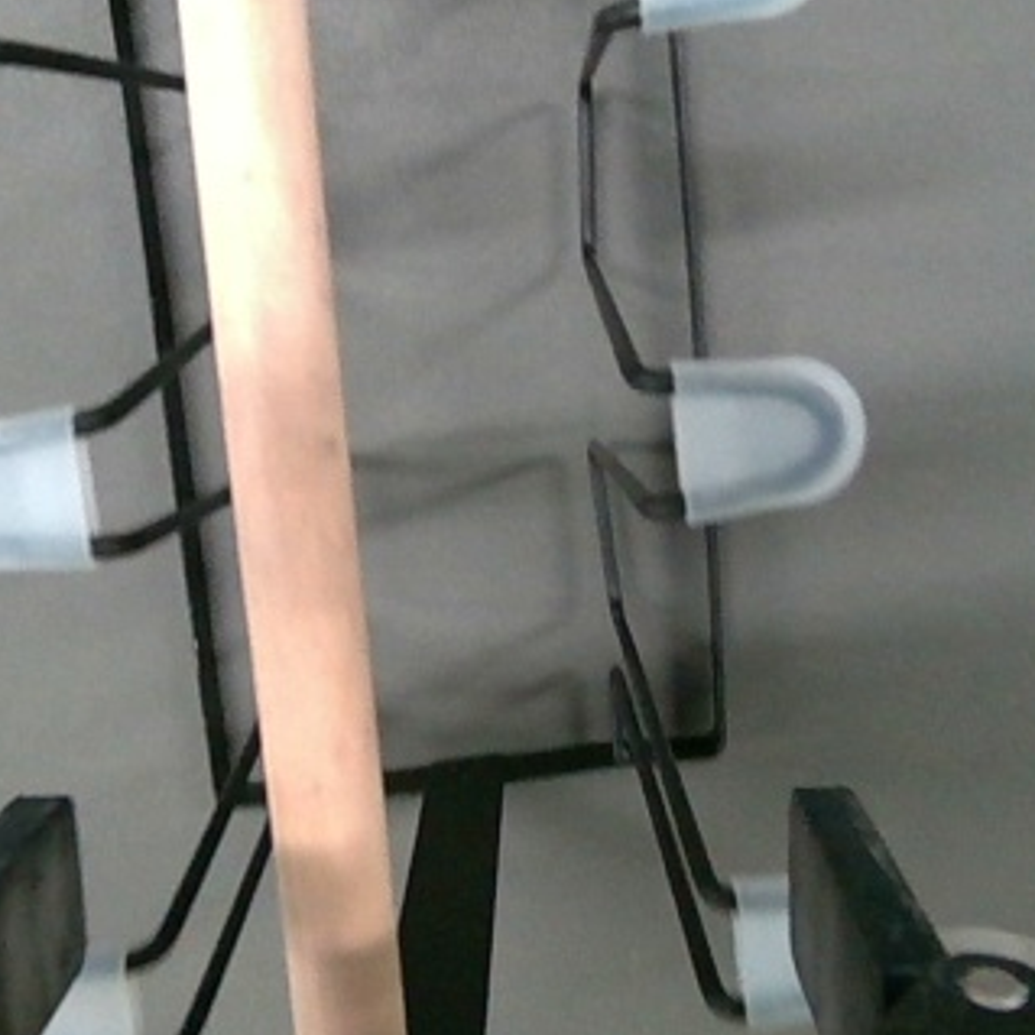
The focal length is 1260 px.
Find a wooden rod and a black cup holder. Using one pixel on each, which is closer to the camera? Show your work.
Wooden rod: at (283, 423), depth ≈ 13.8 cm
Black cup holder: at (413, 322), depth ≈ 30.9 cm
Depths: 13.8 < 30.9
Closer: wooden rod
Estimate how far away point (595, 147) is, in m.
0.302
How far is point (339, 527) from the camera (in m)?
0.142
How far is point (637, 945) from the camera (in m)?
0.334
